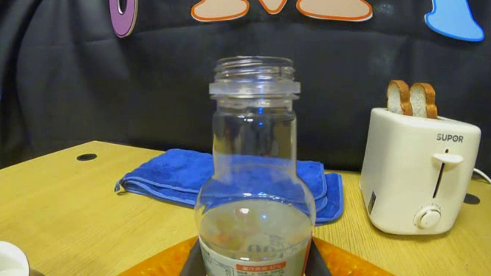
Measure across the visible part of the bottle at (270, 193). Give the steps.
True size ≈ 5.3 cm
Opposite edges: (203, 185), (313, 199)
Apparent size = √((313 − 203)² + (199 − 185)²) = 111 px
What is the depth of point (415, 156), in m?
0.215
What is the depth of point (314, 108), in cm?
45.1
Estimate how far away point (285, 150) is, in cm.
10.1
